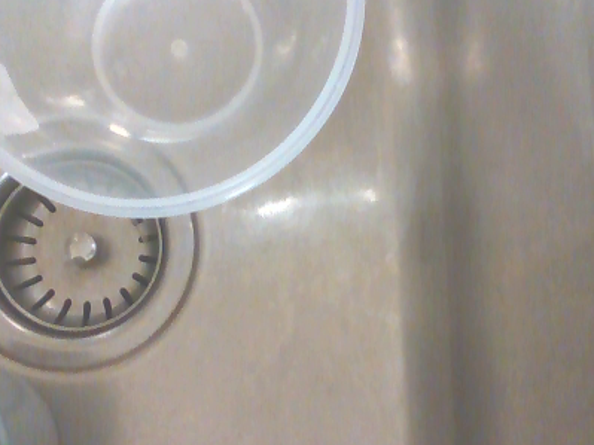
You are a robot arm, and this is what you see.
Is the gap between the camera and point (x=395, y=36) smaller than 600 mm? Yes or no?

Yes

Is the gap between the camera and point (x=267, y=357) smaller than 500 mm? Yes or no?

Yes

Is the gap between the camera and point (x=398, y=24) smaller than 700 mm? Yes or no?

Yes

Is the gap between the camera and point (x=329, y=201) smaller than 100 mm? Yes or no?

No

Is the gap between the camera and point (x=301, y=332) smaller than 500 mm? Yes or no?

Yes

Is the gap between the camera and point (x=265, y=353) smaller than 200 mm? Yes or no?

No

